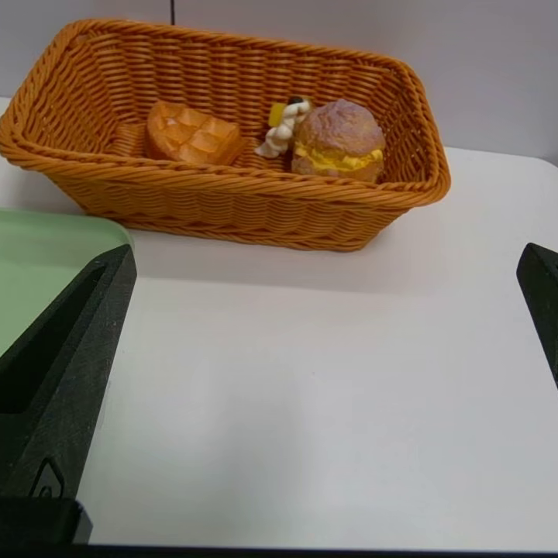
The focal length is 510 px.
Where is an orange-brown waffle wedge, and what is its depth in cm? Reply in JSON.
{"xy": [193, 138], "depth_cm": 39.6}
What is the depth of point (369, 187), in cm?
32.3
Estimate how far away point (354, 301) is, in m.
0.37
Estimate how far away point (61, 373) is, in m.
0.09
